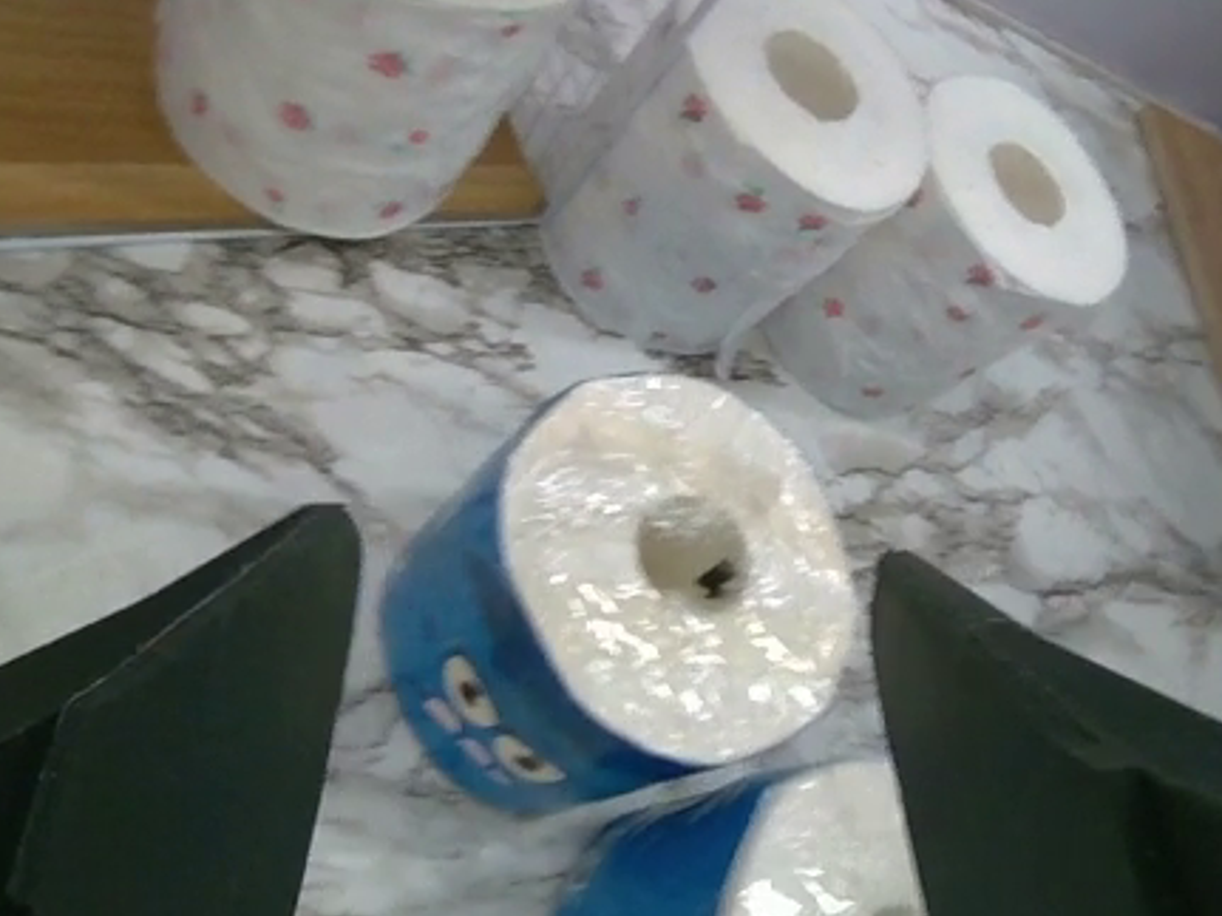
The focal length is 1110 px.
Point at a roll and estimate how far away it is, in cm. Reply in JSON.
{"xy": [619, 619], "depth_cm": 27.7}
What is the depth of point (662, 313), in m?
0.432
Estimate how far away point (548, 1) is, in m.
0.311
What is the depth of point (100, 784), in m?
0.084
